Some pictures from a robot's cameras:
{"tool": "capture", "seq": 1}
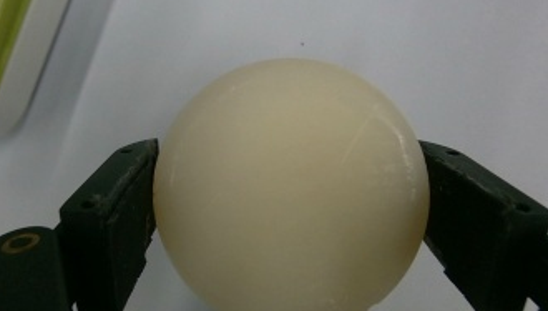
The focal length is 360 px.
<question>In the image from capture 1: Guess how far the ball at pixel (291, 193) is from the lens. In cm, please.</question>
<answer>Around 7.6 cm</answer>
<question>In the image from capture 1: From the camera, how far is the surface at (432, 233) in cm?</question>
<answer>Around 9.1 cm</answer>
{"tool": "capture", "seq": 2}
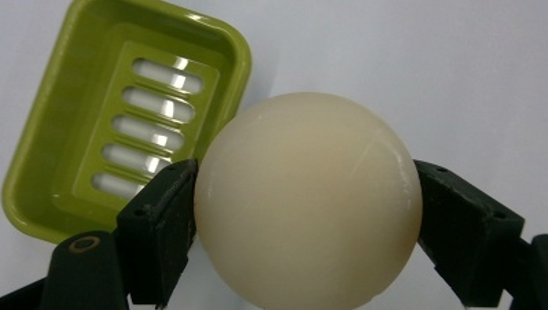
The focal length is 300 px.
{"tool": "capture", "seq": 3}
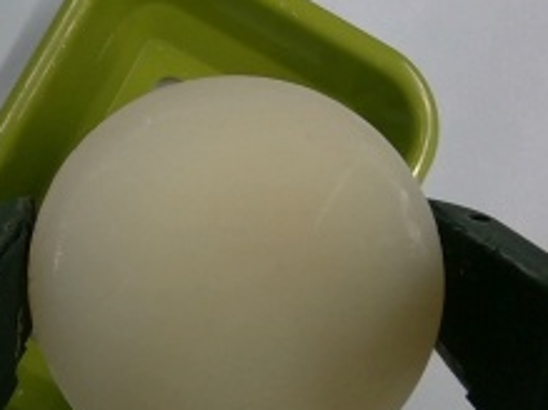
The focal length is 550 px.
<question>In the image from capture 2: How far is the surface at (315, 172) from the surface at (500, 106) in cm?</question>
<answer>Around 18.1 cm</answer>
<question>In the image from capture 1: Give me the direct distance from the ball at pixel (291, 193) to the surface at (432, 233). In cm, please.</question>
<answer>Around 3.9 cm</answer>
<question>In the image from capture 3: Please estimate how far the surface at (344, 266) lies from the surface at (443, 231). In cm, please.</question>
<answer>Around 2.4 cm</answer>
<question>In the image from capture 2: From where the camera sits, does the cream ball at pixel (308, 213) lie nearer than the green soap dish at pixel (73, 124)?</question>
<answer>Yes</answer>
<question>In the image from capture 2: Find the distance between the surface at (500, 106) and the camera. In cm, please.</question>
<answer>Around 19.0 cm</answer>
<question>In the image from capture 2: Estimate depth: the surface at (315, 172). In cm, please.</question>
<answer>Around 7.5 cm</answer>
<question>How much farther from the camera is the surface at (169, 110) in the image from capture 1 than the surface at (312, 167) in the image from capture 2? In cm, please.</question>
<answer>6.7 cm</answer>
